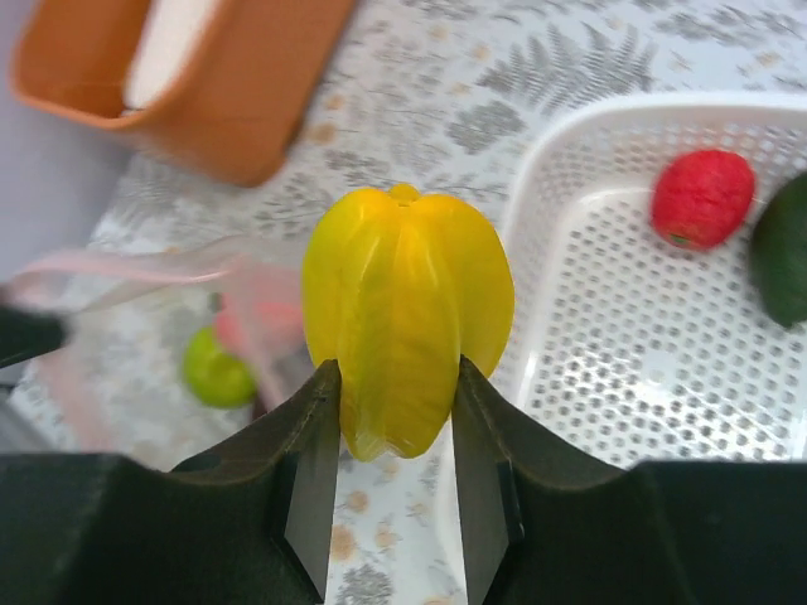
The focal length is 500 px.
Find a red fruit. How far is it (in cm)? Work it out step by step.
Position in the image: (704, 189)
Opposite edges: (690, 247), (714, 150)
Size in the image = √((714 - 690)² + (247 - 150)²) = 100 px
Real size ≈ 6.6 cm
Distance = focal length × real size / size in the image = 500 × 6.6 / 100 = 33.0 cm
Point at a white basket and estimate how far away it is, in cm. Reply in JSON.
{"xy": [646, 352], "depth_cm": 36.9}
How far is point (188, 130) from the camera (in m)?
0.439
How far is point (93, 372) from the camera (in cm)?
22.9
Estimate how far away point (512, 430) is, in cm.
9.0
